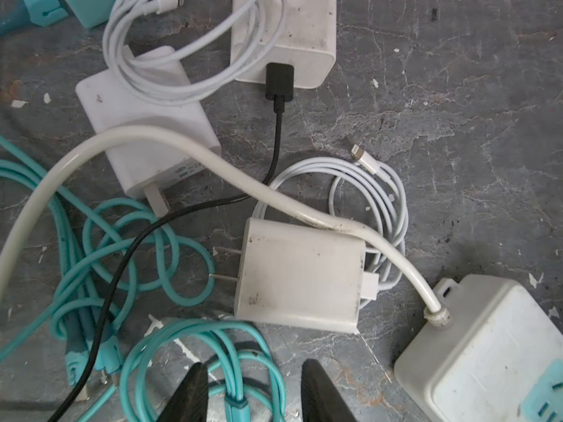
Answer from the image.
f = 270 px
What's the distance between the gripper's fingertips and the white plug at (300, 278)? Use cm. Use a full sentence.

The Euclidean distance from the gripper fingertips to the white plug at (300, 278) is 4.8 centimetres.

